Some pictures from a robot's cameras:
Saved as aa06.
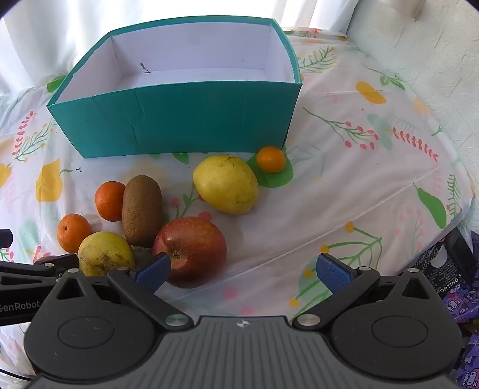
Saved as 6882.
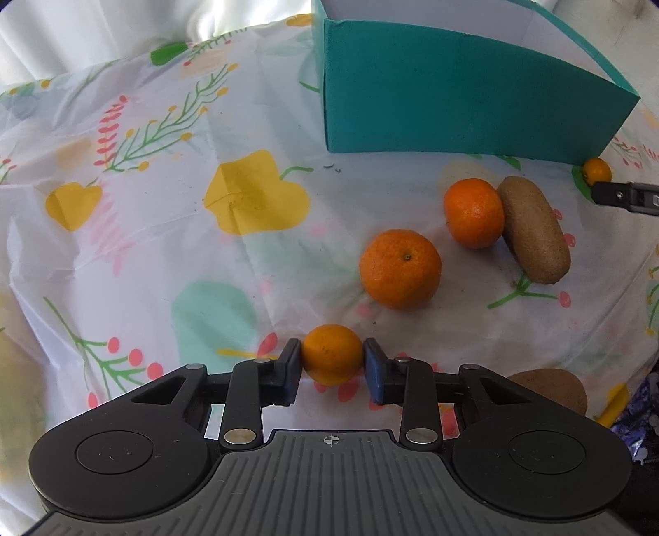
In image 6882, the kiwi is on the right.
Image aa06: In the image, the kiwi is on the left.
